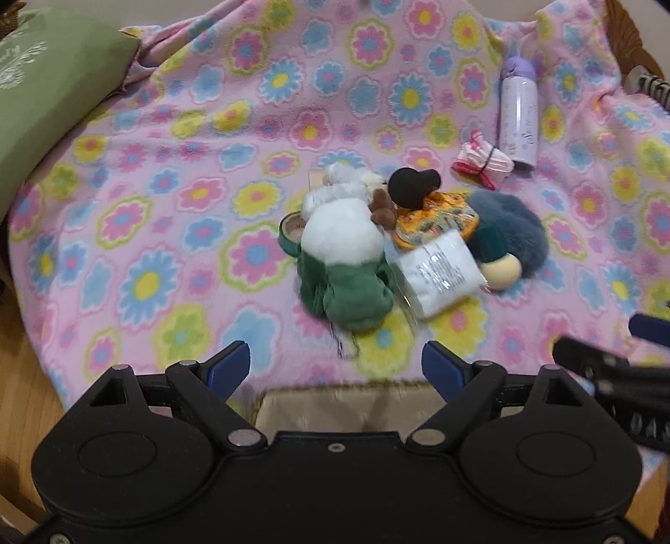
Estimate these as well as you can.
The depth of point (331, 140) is 413 mm.
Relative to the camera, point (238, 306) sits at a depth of 240 mm.
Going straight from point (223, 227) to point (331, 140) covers 213 mm.
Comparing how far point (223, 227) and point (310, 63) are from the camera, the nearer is point (223, 227).
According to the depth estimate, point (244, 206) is 316 mm from the camera.
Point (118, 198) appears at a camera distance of 301 mm.
